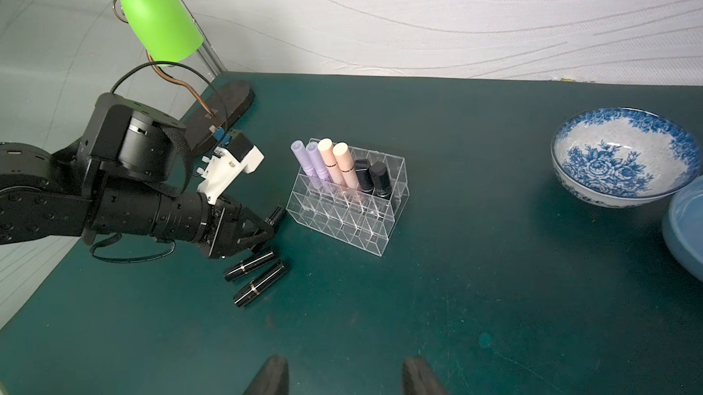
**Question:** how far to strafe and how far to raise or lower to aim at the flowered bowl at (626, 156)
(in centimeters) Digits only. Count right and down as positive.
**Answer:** (+31.8, -0.2)

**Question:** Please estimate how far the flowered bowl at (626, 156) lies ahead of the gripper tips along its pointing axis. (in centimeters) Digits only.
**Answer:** 24.6

